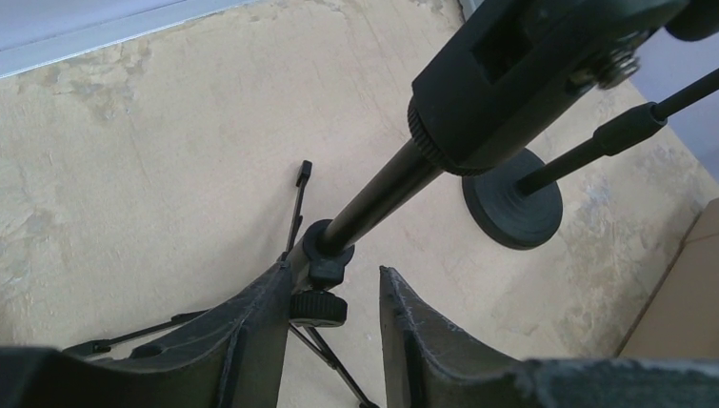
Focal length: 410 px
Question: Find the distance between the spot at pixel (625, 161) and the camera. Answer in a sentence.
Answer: The spot at pixel (625, 161) is at a depth of 496 mm.

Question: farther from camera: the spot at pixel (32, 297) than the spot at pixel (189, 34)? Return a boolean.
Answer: false

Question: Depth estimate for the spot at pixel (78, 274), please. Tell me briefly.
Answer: The spot at pixel (78, 274) sits 249 mm from the camera.

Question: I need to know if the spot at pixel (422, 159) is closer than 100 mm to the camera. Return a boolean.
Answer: true

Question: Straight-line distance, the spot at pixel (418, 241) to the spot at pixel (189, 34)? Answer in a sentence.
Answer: The direct distance between the spot at pixel (418, 241) and the spot at pixel (189, 34) works out to 258 mm.

